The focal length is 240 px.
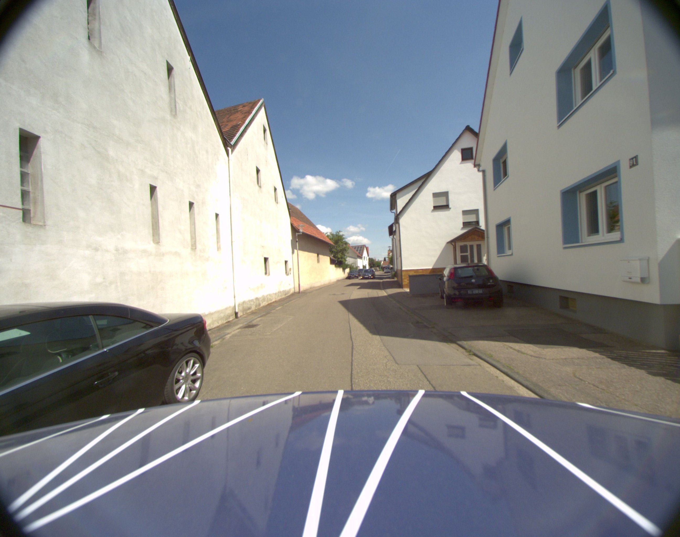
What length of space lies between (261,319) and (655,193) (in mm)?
9965

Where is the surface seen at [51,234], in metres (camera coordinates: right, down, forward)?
(-4.09, -0.51, 3.38)

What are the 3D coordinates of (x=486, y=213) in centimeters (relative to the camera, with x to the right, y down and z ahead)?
(681, -271, 1117)

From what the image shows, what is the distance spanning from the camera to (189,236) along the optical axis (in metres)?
6.38

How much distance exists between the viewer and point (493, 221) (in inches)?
414

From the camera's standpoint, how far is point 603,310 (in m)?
4.73

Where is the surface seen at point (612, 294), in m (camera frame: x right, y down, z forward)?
(4.92, 0.43, 4.34)

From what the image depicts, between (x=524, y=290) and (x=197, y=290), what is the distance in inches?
409

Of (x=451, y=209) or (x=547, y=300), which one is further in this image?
(x=451, y=209)

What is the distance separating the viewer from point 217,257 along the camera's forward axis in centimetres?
751

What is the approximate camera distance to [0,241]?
287 centimetres

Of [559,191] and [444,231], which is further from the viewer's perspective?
[444,231]

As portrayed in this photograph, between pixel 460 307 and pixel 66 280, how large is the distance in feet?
31.1

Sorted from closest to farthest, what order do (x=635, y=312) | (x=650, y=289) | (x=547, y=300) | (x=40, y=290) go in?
1. (x=40, y=290)
2. (x=650, y=289)
3. (x=635, y=312)
4. (x=547, y=300)

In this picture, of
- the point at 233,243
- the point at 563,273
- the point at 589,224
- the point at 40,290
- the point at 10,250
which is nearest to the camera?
the point at 10,250

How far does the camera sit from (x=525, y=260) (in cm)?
767

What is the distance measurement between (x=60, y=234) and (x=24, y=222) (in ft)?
1.11

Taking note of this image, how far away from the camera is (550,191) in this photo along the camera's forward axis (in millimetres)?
6129

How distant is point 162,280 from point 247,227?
499 cm

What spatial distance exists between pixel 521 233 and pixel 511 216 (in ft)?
3.58

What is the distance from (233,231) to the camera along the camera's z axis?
8700mm

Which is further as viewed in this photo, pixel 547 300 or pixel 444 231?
pixel 444 231

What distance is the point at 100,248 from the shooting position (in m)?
4.02
